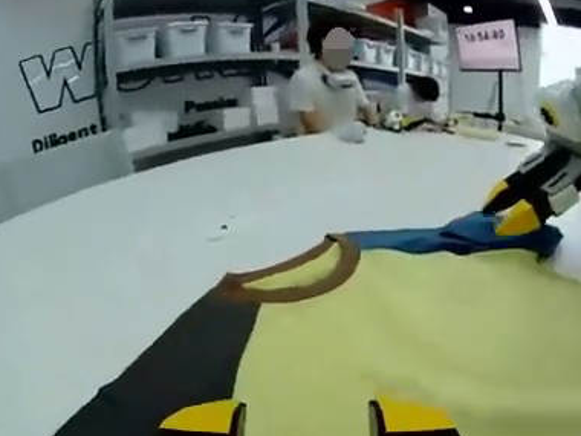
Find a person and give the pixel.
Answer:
[331,84]

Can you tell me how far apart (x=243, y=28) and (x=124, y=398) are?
246.3cm

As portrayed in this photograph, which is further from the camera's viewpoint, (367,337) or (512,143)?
(512,143)

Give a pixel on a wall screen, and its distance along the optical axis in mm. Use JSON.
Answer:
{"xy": [488, 45], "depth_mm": 1649}

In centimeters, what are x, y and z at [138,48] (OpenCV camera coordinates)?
(-94.6, -108.4, 166.8)

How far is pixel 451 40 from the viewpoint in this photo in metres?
4.37

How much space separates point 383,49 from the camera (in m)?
3.15

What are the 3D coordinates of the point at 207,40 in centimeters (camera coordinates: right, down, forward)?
(-60.9, -130.2, 205.7)

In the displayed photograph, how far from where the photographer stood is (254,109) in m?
2.38

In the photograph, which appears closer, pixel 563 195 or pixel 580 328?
pixel 580 328

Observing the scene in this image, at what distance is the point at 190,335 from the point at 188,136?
6.730 ft

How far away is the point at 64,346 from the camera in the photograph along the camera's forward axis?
0.662ft

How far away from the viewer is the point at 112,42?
1.48 m

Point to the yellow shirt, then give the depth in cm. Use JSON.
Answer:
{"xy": [483, 367], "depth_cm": 15.4}

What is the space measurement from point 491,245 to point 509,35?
1993mm

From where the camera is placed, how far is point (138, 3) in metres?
1.77

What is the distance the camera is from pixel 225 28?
6.517 ft

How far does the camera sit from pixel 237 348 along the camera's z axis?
199 mm

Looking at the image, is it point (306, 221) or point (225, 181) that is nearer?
point (306, 221)

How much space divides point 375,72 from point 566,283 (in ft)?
12.66
